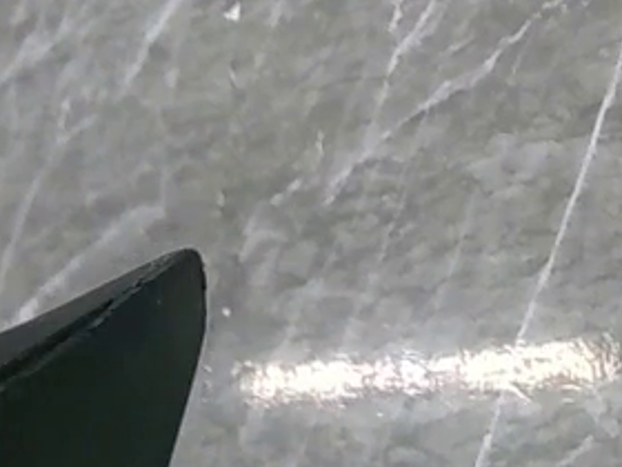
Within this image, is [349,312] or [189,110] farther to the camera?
[189,110]

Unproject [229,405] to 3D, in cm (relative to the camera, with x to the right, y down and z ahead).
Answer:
(-3.4, 7.5, 40.5)

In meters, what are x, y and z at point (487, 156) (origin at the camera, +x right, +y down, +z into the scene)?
(0.076, -0.033, 0.372)

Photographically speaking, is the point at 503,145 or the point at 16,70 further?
the point at 16,70

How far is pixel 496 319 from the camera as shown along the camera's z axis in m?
0.352

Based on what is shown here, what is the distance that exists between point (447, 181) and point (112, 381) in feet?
0.896

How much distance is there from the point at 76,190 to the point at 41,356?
0.393 metres

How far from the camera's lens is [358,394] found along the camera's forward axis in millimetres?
375

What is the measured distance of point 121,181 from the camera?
47.5cm

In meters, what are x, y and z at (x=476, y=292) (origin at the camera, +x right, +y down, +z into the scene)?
(0.068, 0.025, 0.359)

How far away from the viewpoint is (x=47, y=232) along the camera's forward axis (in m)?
0.490

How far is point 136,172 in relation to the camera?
0.471 metres

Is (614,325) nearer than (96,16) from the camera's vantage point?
Yes

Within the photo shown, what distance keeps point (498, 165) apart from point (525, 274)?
5.0 cm

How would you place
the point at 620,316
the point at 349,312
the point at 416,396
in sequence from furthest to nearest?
1. the point at 349,312
2. the point at 416,396
3. the point at 620,316

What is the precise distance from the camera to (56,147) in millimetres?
506

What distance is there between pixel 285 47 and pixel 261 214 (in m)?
0.087

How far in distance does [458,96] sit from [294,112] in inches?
3.38

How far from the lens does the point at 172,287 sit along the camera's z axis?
0.144 meters

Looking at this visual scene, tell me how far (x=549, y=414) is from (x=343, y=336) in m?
0.098

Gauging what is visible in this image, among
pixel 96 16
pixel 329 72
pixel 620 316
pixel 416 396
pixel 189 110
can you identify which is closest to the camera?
pixel 620 316

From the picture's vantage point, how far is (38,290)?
0.482 meters

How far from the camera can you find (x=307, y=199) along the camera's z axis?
41.4cm
